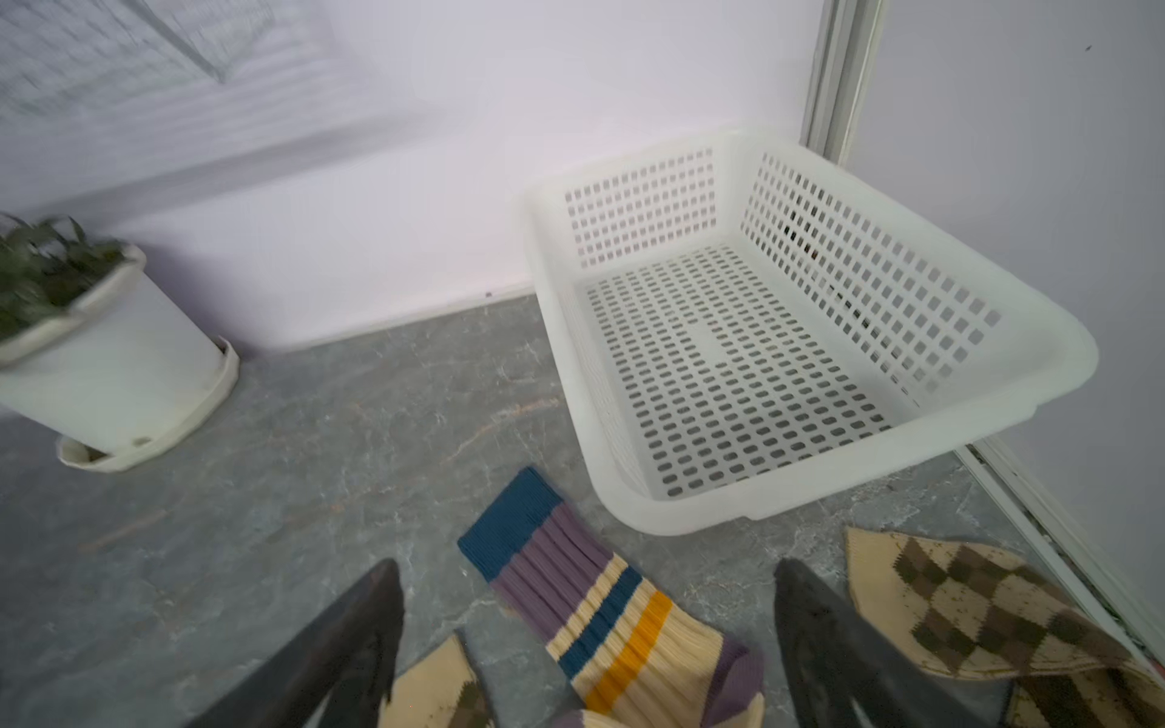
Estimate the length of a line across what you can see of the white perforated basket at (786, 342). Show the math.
Actual size ~ 27.3 cm
Edges: (562, 378), (971, 250)
Apparent size = sqrt((971 - 562)**2 + (378 - 250)**2) = 429 px
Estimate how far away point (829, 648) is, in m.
0.078
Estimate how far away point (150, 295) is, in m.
0.388
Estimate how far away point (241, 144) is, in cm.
36.9
